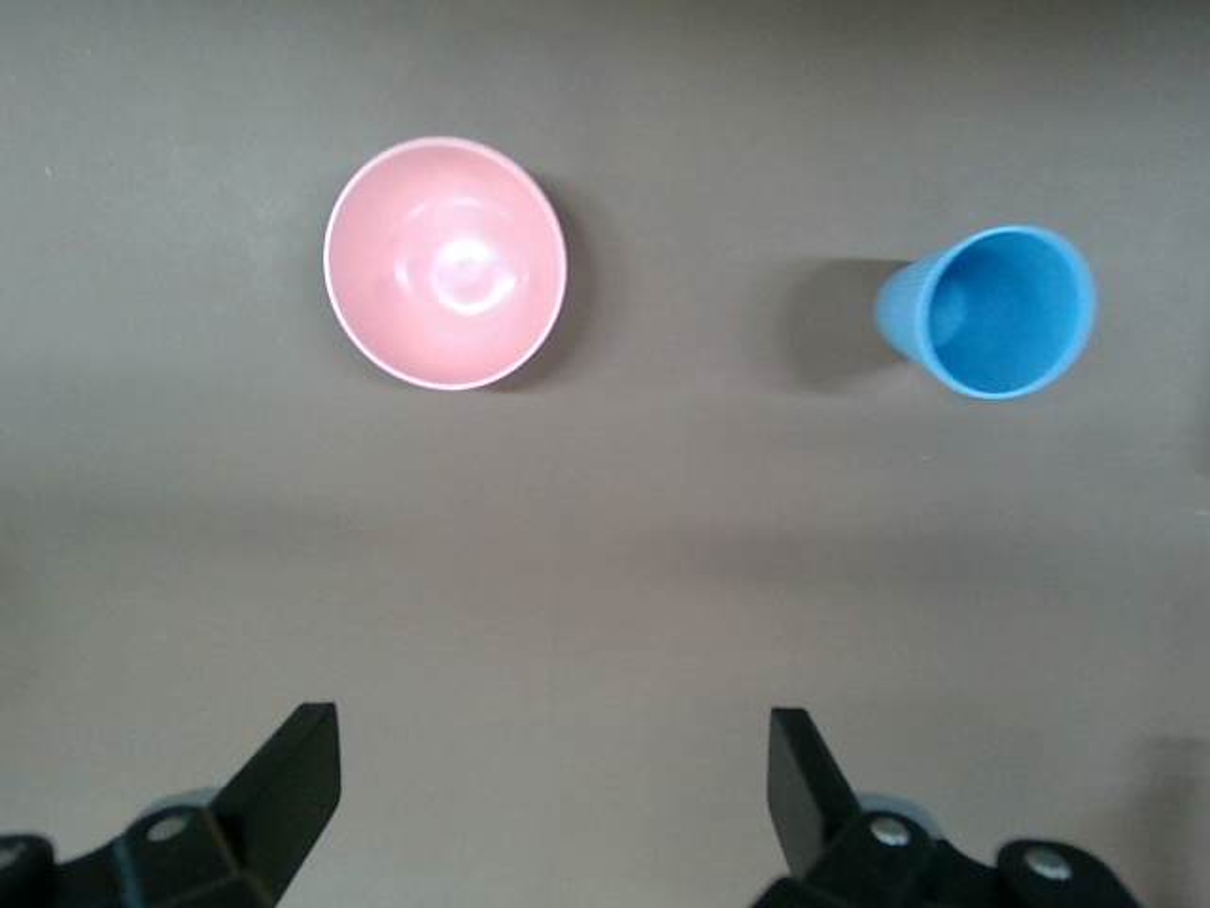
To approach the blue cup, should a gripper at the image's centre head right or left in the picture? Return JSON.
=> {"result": "right"}
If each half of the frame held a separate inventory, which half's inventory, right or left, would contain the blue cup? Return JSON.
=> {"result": "right"}
